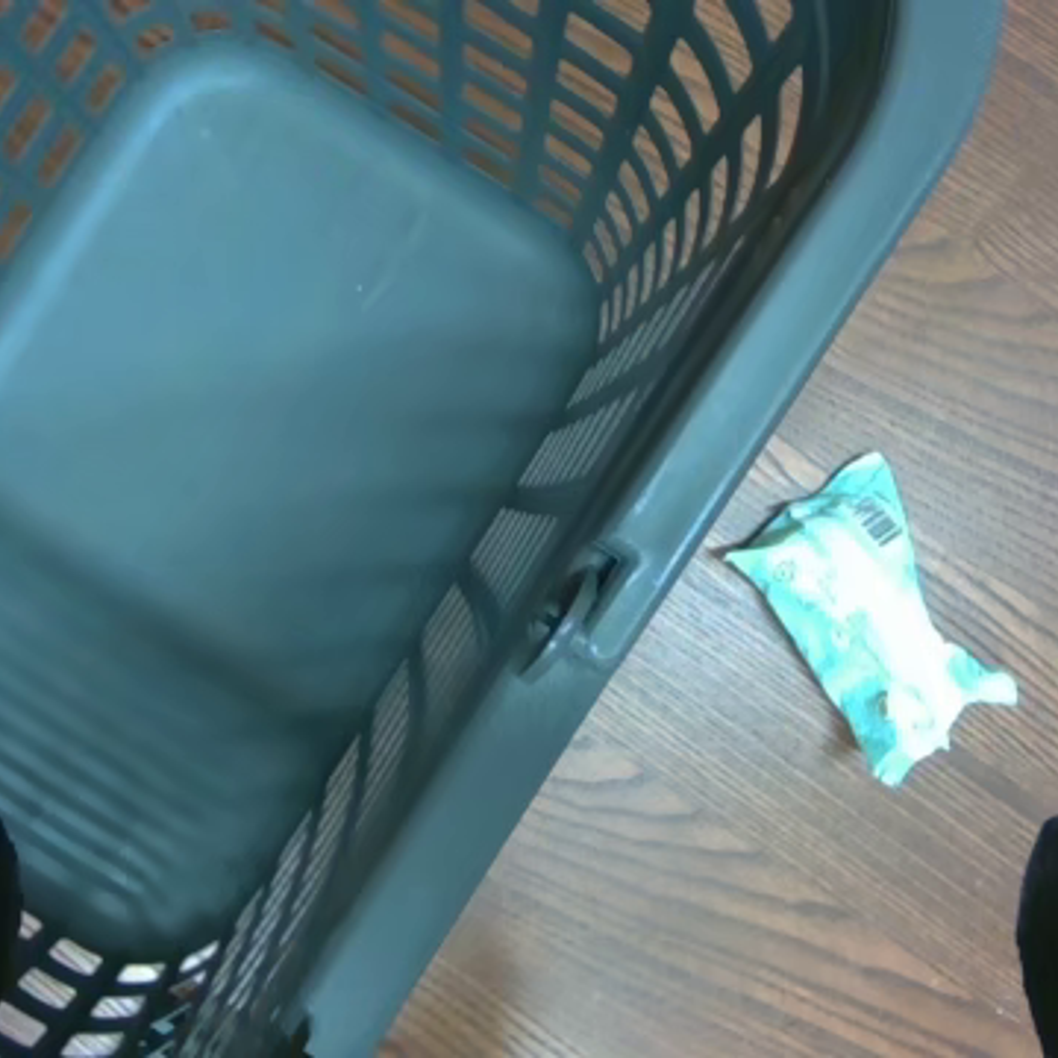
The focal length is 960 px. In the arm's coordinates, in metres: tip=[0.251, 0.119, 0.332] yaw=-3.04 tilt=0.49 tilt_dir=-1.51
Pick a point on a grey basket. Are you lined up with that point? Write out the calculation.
Grey basket: at (330, 295)
Going straight down, the gripper lands at: (492, 742)
Error right in the image ≈ -0.070 m
Error up in the image ≈ 0.147 m
Image right, in the arm's axes = (cos(yaw), sin(yaw)) = (cos(-3.04), sin(-3.04)) = (-0.995, -0.101)
Image up, in the arm's axes = (-sin(yaw), cos(yaw)) = (0.101, -0.995)
Move = error right · image right + error up · image up = -0.070 · (-0.995, -0.101) + 0.147 · (0.101, -0.995) = (0.084, -0.139) m
Target = tip + move = (0.251, 0.119) + (0.084, -0.139) = (0.335, -0.020) m
Length of the move = √(0.084² + (-0.139)²) = 0.162 m
Lined up (within 0.02 m)? 0.162 ≥ 0.02, so no
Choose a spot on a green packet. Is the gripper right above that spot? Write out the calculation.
Green packet: at (827, 559)
Going straight down, the gripper lands at: (492, 742)
Error right in the image ≈ 0.155 m
Error up in the image ≈ 0.034 m
Image right, in the arm's axes = (cos(yaw), sin(yaw)) = (cos(-3.04), sin(-3.04)) = (-0.995, -0.101)
Image up, in the arm's axes = (-sin(yaw), cos(yaw)) = (0.101, -0.995)
Move = error right · image right + error up · image up = 0.155 · (-0.995, -0.101) + 0.034 · (0.101, -0.995) = (-0.151, -0.049) m
Target = tip + move = (0.251, 0.119) + (-0.151, -0.049) = (0.100, 0.070) m
Length of the move = √((-0.151)² + (-0.049)²) = 0.159 m
Lined up (within 0.02 m)? 0.159 ≥ 0.02, so no
